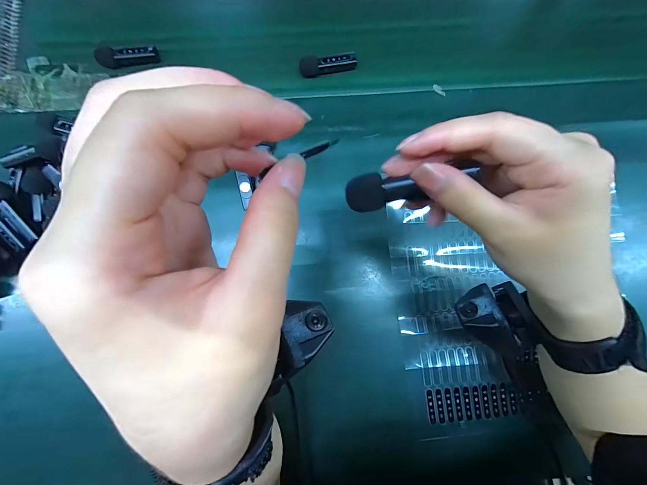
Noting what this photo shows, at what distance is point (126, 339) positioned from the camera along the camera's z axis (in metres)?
0.064

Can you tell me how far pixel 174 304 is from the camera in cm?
7.0

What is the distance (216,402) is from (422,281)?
0.266 metres

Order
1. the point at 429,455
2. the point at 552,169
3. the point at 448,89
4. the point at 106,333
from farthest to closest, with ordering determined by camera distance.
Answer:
the point at 448,89, the point at 429,455, the point at 552,169, the point at 106,333

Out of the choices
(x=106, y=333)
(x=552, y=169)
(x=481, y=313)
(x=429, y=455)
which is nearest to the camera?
(x=106, y=333)

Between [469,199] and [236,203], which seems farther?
[236,203]

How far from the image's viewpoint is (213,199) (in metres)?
0.289

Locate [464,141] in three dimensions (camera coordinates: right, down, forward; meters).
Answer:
(0.059, -0.042, 0.125)

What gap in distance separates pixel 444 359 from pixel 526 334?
115mm

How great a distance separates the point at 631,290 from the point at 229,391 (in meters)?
0.415

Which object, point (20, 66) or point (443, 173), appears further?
point (20, 66)

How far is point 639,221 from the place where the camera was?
0.317m

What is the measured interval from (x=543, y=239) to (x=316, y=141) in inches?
9.56

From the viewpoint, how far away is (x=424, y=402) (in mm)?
296

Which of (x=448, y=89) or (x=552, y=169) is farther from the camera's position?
(x=448, y=89)

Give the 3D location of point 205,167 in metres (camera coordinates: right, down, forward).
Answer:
(-0.040, -0.025, 0.102)

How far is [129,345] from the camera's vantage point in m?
0.065

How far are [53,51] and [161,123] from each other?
1.450 feet

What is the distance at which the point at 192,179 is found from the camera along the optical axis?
10.3cm

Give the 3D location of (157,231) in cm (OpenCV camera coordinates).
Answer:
(-3.8, -0.3, 6.9)

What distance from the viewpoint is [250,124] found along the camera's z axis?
7.2cm

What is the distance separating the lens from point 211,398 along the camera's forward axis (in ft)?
0.244
